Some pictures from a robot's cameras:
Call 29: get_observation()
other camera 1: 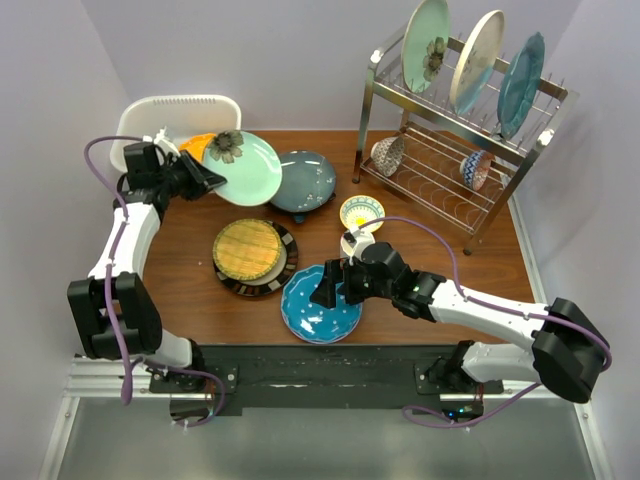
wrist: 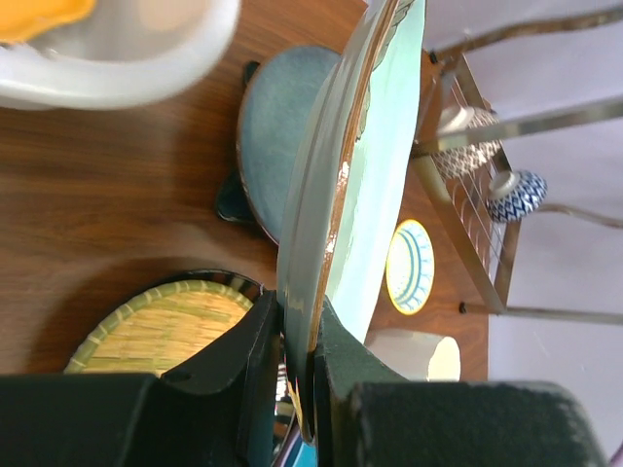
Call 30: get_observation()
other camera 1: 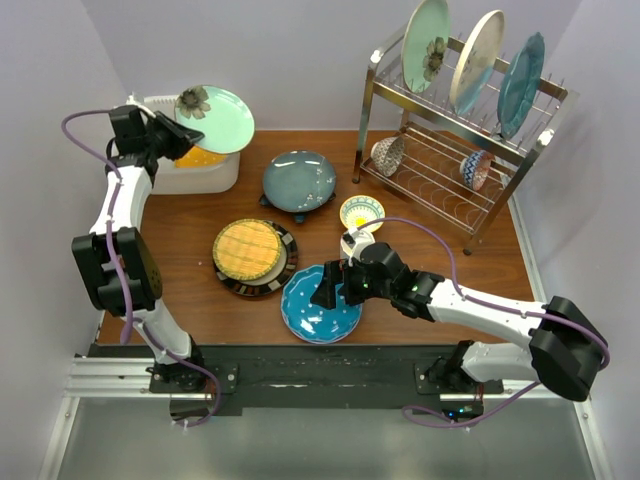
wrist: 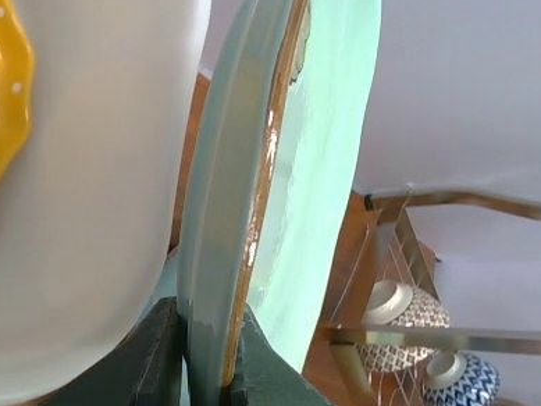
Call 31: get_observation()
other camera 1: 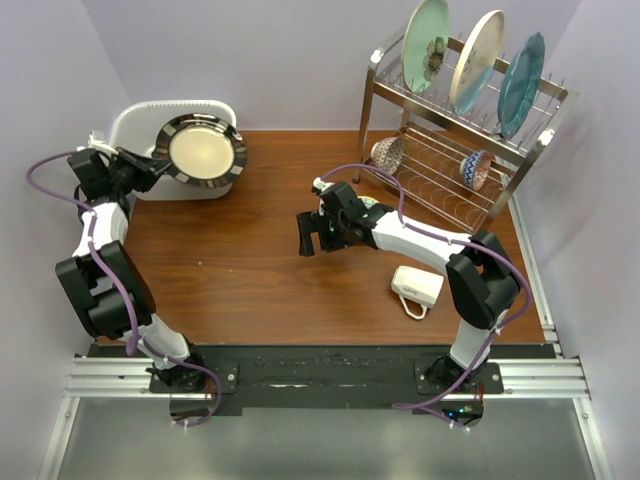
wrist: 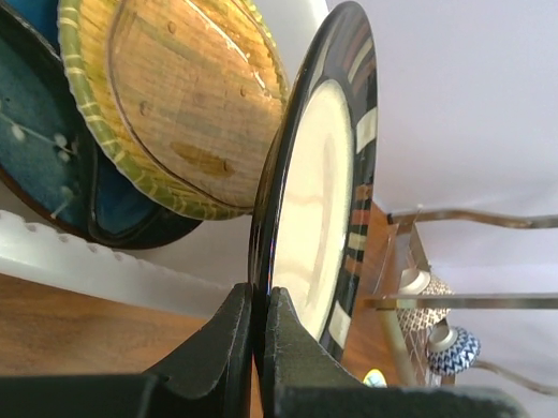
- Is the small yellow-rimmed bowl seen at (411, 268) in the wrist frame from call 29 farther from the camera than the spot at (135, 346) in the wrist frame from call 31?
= Yes.
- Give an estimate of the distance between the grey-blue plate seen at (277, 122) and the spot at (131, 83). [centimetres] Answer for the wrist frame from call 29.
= 20.7
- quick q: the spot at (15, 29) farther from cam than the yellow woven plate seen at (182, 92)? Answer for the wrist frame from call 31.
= No.
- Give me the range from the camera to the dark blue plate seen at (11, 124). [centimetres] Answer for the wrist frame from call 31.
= 20.8
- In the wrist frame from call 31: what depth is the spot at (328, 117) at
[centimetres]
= 21.2
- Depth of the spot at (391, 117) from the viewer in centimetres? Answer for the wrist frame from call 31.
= 57.4
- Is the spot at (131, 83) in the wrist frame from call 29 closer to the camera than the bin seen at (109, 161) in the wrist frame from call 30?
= Yes.
